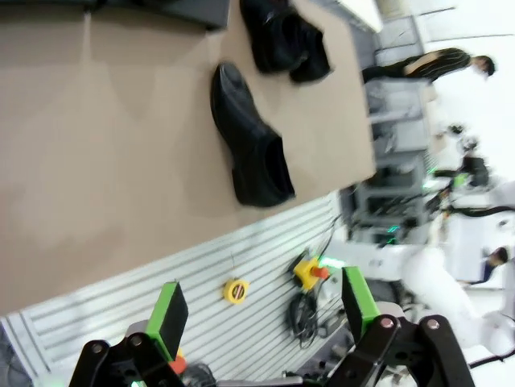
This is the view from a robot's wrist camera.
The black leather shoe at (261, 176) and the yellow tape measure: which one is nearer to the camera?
The black leather shoe is closer to the camera.
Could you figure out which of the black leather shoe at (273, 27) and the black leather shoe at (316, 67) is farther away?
I think the black leather shoe at (316, 67).
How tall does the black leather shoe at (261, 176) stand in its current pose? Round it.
I'd say 9 centimeters.
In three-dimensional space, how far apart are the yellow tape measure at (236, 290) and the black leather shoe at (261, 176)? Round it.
I get 34 centimeters.
